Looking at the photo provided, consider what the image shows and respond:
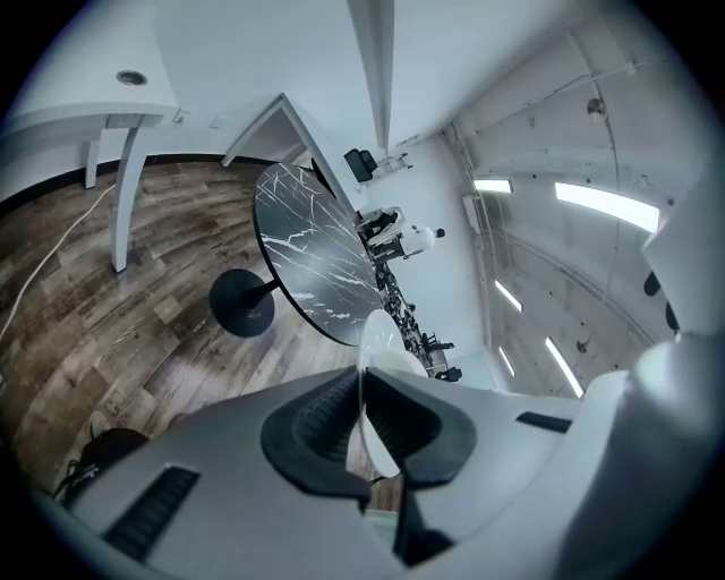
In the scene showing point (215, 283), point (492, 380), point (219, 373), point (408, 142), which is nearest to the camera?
point (219, 373)

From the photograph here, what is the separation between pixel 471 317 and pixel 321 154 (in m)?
6.655

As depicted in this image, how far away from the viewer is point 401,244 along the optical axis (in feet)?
11.901

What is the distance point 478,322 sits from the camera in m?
5.621

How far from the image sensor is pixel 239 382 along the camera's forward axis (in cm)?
70.3

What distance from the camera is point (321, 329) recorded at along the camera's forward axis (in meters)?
0.411

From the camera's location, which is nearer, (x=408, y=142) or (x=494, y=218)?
(x=408, y=142)

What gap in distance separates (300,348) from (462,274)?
5.399 metres

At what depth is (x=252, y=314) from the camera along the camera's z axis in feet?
3.029

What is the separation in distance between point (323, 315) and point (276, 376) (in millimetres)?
798

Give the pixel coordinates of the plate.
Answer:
[381, 335]

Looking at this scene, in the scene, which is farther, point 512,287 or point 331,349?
point 512,287

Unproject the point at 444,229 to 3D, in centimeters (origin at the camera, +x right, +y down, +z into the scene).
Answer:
(241.0, -166.2, 452.2)

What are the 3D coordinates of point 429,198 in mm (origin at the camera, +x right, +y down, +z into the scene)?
(1885, -2421, 4211)

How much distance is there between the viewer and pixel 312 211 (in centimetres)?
59.3

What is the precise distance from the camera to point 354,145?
2399 millimetres

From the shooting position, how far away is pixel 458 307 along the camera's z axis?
549.4 centimetres

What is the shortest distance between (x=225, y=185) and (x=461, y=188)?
17.084ft
